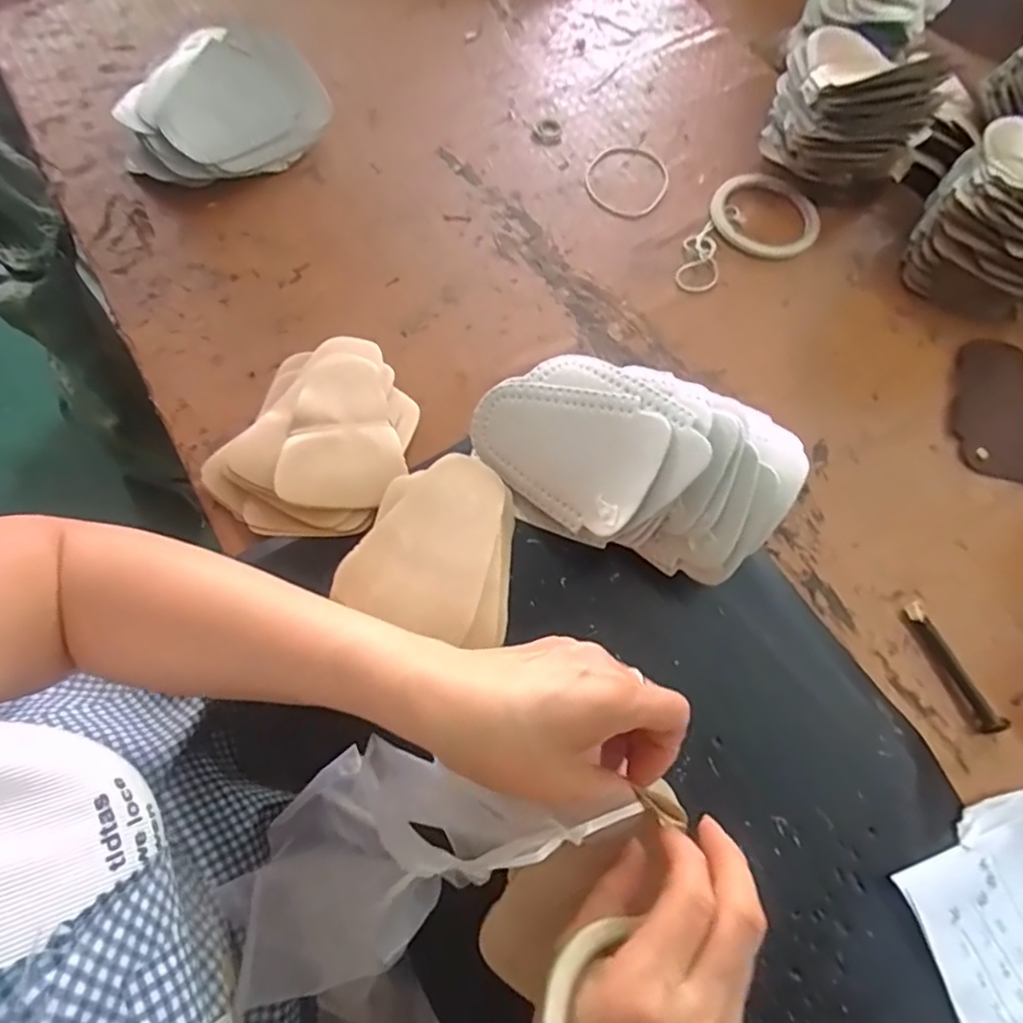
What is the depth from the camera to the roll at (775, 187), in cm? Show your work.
Opposite edges: (708, 217), (820, 217)
True size across the view ≈ 9.9 cm
Size in the image = 820 - 708 = 112 px
Focal length ≈ 630 px
Depth = focal length × true size / size in the image = 630 × 9.9 / 112 = 55.7 cm
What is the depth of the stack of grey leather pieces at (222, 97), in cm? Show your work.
Opposite edges: (111, 111), (332, 111)
True size across the view ≈ 19.5 cm
Size in the image = 332 - 111 = 221 px
Depth = focal length × true size / size in the image = 630 × 19.5 / 221 = 55.6 cm
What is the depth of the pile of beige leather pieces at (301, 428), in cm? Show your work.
Opposite edges: (375, 343), (238, 522)
True size across the view ≈ 16.0 cm
Size in the image = √((375 - 238)² + (522 - 343)²) = 225 px
Depth = focal length × true size / size in the image = 630 × 16.0 / 225 = 44.8 cm
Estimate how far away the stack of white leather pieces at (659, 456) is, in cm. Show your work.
Opposite edges: (478, 403), (785, 517)
True size across the view ≈ 21.1 cm
Size in the image = √((785 - 478)² + (517 - 403)²) = 327 px
Depth = focal length × true size / size in the image = 630 × 21.1 / 327 = 40.7 cm
